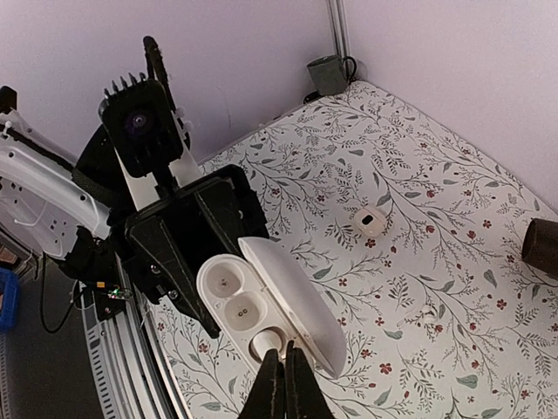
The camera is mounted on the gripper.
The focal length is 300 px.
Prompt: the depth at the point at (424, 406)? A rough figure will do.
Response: 12 inches

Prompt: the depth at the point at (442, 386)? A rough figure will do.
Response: 12 inches

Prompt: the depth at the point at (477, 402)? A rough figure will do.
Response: 11 inches

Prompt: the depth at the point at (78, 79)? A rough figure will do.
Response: 18 inches

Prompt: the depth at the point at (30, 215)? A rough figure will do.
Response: 12 inches

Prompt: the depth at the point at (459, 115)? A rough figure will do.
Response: 20 inches

